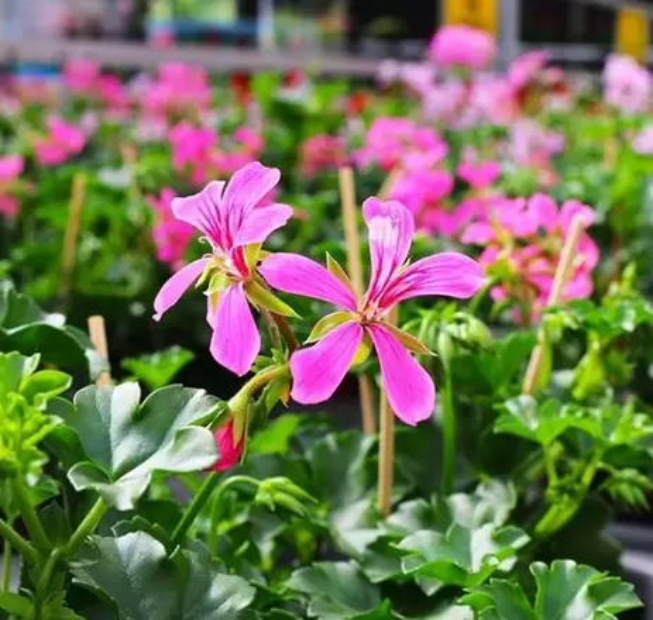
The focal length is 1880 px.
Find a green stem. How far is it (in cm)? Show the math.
Location: (447, 434)
Endpoints: (447, 368), (449, 493)
Size in the image = sqrt((449 - 447)^2 + (493 - 368)^2) = 125 px
Actual size ≈ 3.8 cm
Depth = focal length * actual size / size in the image = 1880 * 3.8 / 125 = 57.2 cm
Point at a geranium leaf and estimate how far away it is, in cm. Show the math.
Location: (138, 438)
Endpoints: (69, 471), (216, 407)
Size in the image = sqrt((216 - 69)^2 + (471 - 407)^2) = 160 px
Actual size ≈ 3.7 cm
Depth = focal length * actual size / size in the image = 1880 * 3.7 / 160 = 43.5 cm
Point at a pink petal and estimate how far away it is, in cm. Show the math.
Location: (387, 240)
Endpoints: (377, 298), (391, 200)
Size in the image = sqrt((391 - 377)^2 + (298 - 200)^2) = 99 px
Actual size ≈ 2.2 cm
Depth = focal length * actual size / size in the image = 1880 * 2.2 / 99 = 41.8 cm
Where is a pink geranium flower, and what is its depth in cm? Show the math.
Location: (373, 312)
Endpoints: (319, 402), (412, 219)
Size in the image = sqrt((412 - 319)^2 + (402 - 219)^2) = 205 px
Actual size ≈ 4.6 cm
Depth = focal length * actual size / size in the image = 1880 * 4.6 / 205 = 42.2 cm
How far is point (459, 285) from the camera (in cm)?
42.3
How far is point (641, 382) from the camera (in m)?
0.759
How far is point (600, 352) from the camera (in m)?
0.619
